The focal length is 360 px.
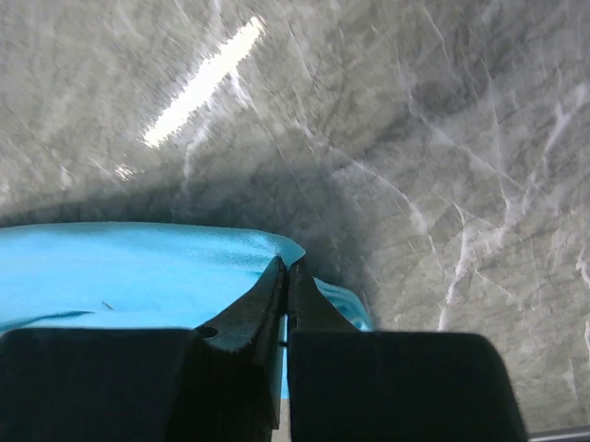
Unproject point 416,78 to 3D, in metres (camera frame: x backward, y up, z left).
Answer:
(-0.140, 0.055, -0.044)

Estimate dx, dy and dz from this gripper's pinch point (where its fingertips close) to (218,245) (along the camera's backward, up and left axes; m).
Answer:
(-0.038, 0.005, 0.038)

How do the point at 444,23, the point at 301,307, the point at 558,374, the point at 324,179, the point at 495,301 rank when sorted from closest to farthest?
the point at 301,307, the point at 444,23, the point at 324,179, the point at 495,301, the point at 558,374

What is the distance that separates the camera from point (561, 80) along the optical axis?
0.13 meters

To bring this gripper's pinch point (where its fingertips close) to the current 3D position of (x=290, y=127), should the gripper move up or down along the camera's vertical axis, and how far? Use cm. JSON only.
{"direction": "up", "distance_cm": 5.9}

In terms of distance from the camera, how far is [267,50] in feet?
0.47

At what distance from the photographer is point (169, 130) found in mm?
174

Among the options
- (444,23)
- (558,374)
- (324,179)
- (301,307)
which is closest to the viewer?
(301,307)

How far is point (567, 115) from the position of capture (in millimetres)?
138

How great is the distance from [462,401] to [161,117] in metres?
0.17

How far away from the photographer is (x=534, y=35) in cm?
12.5

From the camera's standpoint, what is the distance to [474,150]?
0.502 feet

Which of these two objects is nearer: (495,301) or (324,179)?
(324,179)

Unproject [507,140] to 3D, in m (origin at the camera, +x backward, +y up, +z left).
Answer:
(-0.148, 0.032, -0.084)

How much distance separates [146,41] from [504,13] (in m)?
0.14

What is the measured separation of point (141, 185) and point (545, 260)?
0.21 metres

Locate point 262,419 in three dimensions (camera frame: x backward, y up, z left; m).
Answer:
(-0.069, -0.039, 0.008)

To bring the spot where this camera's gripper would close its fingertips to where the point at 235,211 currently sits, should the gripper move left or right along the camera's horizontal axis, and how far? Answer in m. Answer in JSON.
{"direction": "left", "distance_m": 0.031}

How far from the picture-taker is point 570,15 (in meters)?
0.12

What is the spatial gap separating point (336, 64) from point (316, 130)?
0.03 meters

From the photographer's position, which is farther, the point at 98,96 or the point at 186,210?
the point at 186,210

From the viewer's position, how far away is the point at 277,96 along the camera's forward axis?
155mm

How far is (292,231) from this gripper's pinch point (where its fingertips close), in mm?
50

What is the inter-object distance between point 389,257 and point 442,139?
0.233 feet

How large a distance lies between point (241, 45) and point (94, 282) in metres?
0.18

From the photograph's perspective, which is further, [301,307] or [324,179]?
[324,179]

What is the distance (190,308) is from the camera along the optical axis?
23.8 centimetres
